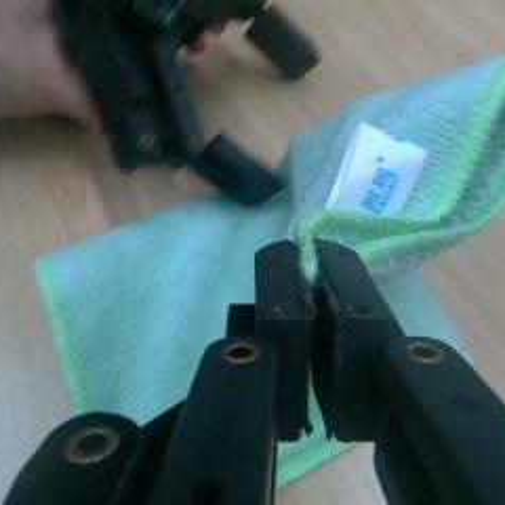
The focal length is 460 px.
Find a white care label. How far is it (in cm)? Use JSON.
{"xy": [381, 165], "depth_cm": 14.4}
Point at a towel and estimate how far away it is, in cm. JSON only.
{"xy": [139, 287], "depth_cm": 19.5}
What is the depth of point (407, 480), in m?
0.063
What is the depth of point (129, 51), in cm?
17.7
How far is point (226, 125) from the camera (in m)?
0.254
